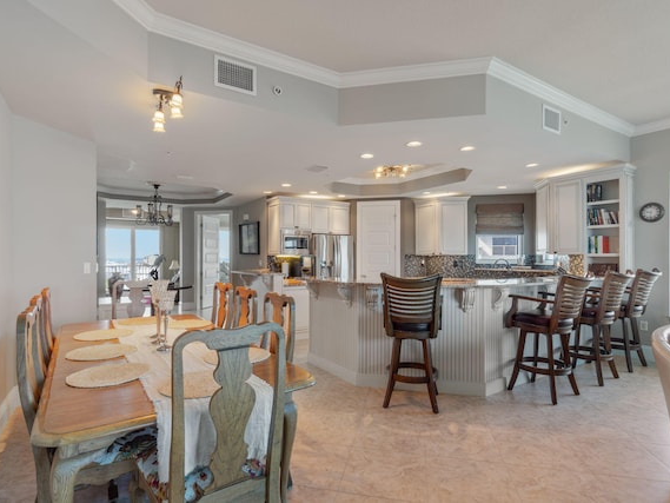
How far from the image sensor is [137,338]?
233 centimetres

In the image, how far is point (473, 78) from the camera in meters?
2.85

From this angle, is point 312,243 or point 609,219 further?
point 312,243

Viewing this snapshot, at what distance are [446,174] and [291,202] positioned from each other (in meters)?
2.58

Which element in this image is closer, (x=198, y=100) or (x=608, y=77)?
(x=198, y=100)

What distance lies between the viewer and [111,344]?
2.16 meters

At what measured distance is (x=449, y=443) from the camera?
2.46 metres

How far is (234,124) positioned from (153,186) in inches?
182

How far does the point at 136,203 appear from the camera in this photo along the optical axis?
806cm

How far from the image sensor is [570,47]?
2682 mm

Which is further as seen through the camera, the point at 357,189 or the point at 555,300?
the point at 357,189

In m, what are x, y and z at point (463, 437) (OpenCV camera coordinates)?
(0.87, 1.27, 2.54)

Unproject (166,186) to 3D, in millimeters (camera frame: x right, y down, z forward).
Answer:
(-3292, -1264, 7286)

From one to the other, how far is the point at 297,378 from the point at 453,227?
219 inches

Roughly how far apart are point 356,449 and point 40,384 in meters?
1.75

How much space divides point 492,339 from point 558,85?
235 centimetres

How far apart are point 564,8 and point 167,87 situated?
252 cm

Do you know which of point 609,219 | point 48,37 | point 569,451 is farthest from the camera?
point 609,219

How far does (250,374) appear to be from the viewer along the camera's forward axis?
1.28m

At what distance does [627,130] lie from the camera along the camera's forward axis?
444 cm

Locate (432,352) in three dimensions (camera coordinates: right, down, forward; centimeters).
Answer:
(89, 92, 339)

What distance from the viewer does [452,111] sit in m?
2.88

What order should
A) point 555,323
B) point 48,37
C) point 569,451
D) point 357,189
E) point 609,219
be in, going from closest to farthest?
1. point 48,37
2. point 569,451
3. point 555,323
4. point 609,219
5. point 357,189
